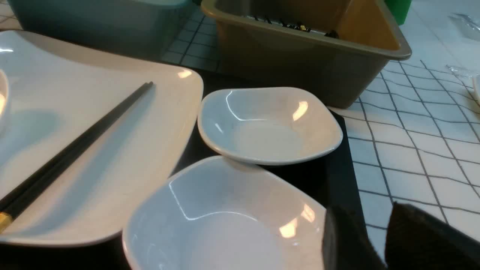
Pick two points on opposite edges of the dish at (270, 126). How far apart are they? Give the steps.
Physical size ≈ 13.6 cm
Edge pixels: (199, 129), (337, 123)
Size in pixels = √((337 - 199)² + (129 - 123)²) = 138 px
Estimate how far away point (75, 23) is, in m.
0.402
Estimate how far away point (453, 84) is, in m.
0.547
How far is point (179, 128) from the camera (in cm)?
34.4
